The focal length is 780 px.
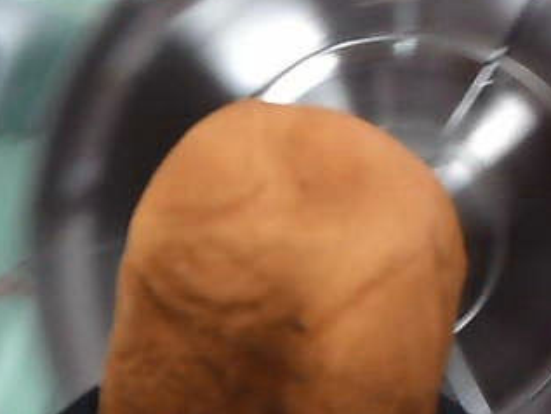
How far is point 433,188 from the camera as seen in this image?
111 millimetres

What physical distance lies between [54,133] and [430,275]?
9.3cm

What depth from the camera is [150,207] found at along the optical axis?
0.11 m

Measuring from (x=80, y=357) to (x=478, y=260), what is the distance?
11.0cm

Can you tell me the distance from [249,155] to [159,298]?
0.02m

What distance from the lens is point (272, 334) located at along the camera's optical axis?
0.10m

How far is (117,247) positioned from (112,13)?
51 millimetres

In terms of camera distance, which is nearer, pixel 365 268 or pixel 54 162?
pixel 365 268

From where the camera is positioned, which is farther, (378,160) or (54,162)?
(54,162)

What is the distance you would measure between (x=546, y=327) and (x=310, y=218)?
11.5cm

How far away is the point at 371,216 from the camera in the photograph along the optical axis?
0.343 ft

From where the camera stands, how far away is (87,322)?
6.69 inches

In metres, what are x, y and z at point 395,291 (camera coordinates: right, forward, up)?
(0.016, 0.102, -0.011)

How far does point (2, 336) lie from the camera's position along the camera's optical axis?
0.736 feet

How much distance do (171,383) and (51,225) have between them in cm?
7.0

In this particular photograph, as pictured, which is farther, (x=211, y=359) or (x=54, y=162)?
(x=54, y=162)

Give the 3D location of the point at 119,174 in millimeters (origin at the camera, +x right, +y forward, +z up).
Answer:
(-34, 172, 7)

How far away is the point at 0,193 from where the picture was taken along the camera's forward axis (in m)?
0.22

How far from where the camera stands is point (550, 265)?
7.90 inches

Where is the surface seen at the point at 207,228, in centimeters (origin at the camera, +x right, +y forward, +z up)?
(-0.9, 10.6, -0.3)

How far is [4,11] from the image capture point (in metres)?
0.19
